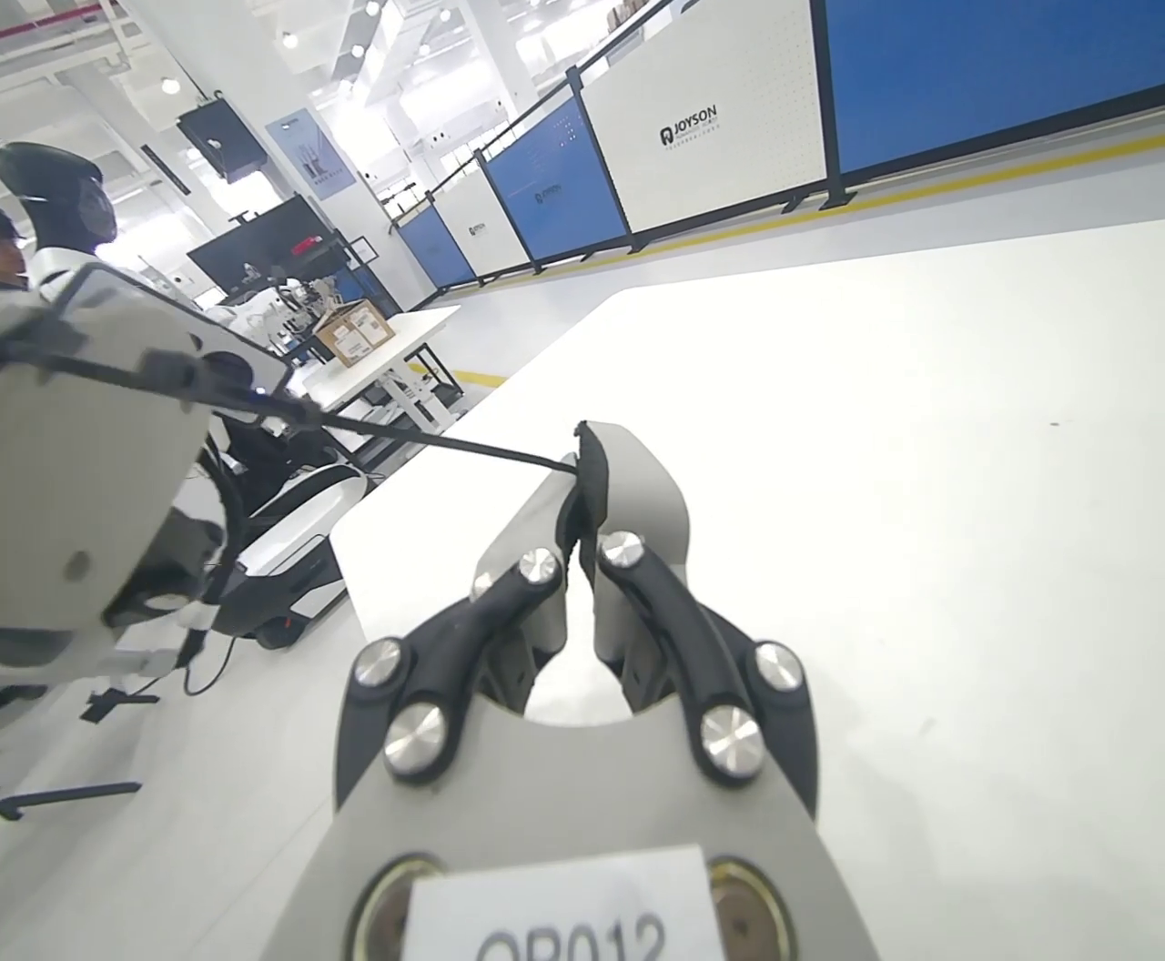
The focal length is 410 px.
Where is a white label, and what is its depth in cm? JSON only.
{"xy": [644, 905], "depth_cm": 4.5}
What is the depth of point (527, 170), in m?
2.625
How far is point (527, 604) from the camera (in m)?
0.079
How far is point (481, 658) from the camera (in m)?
0.072
